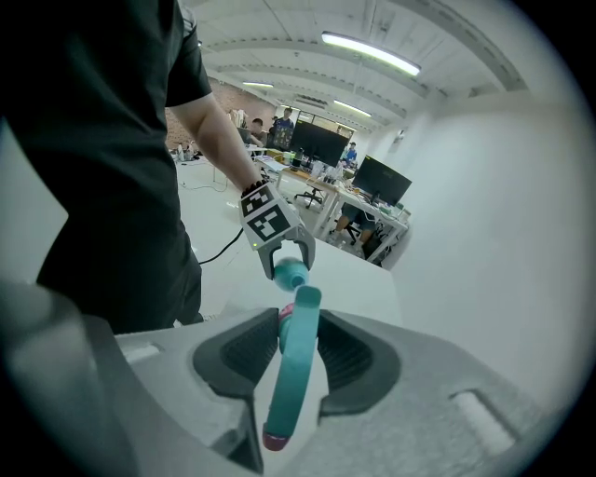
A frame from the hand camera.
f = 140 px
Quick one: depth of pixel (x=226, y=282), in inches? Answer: It's roughly 42 inches from the lens.
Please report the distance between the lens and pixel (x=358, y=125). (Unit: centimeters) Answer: I'd say 398 centimeters.
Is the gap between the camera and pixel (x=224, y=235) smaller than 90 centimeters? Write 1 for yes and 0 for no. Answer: 0
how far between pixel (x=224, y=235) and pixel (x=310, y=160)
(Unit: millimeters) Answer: roughly 1213 millimeters
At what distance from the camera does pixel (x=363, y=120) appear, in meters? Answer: 3.75 meters or so.
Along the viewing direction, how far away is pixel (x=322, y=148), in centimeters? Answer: The camera is 131 centimeters from pixel (x=322, y=148).
